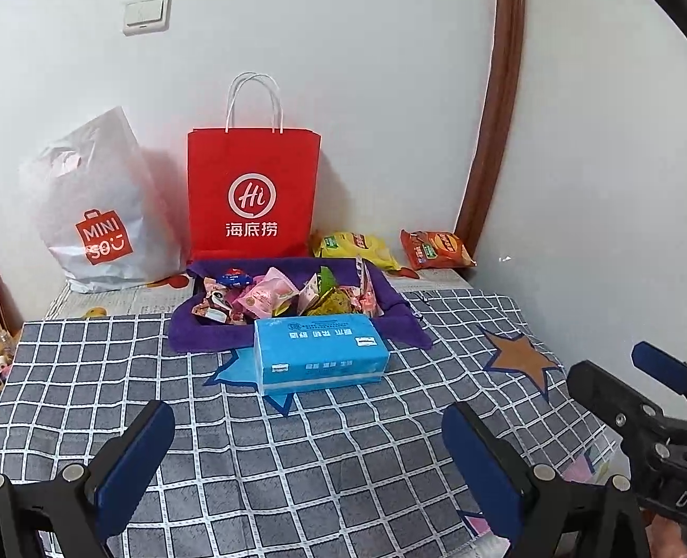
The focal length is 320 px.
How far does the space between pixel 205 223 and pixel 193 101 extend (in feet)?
0.799

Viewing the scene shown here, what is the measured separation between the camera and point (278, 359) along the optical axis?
34.3 cm

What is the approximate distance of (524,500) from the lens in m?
0.055

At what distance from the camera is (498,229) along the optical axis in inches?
30.60

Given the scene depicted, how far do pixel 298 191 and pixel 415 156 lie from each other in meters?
0.329

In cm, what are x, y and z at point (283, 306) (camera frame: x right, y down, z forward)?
(-8.4, 3.8, 44.7)

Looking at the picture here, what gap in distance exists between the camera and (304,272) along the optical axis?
2.020ft

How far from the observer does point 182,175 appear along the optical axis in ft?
1.842

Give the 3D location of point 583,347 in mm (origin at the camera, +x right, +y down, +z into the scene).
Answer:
(506, 123, 528)

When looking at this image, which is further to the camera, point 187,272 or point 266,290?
point 187,272

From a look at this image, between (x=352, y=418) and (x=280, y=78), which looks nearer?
(x=352, y=418)

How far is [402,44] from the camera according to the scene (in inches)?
22.06

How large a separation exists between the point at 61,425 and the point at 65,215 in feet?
1.128

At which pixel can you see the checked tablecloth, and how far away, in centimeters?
(293,472), 27.1 centimeters

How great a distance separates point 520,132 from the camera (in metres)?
0.659

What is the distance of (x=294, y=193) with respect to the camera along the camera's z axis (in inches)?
22.15

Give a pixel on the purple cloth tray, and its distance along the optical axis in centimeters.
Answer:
(204, 333), 39.1 centimeters

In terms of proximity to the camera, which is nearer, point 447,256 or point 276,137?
point 276,137

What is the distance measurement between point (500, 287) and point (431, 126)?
434 millimetres
